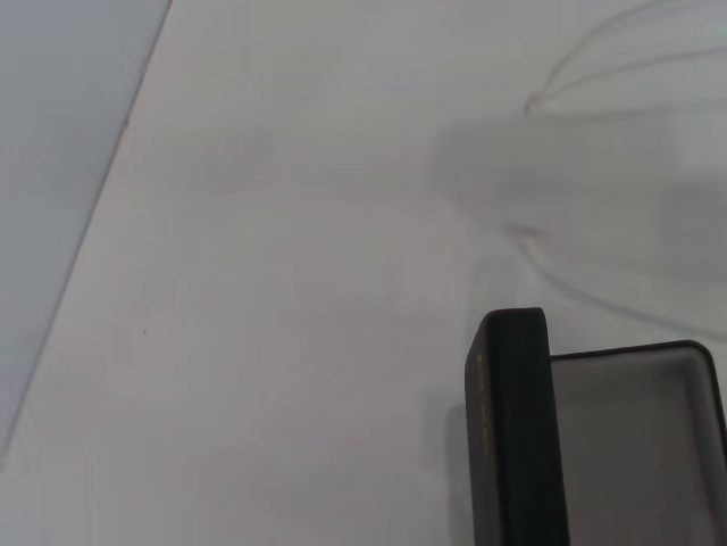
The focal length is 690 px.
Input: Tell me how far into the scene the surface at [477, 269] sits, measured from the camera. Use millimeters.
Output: roughly 317 millimeters
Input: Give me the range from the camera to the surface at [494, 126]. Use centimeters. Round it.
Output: roughly 34 centimeters
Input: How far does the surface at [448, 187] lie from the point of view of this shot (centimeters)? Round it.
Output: roughly 34 centimeters
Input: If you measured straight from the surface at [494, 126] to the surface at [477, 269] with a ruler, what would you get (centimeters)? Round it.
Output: roughly 8 centimeters
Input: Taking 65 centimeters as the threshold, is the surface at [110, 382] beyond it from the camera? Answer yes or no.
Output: no
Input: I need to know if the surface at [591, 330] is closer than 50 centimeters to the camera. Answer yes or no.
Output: yes
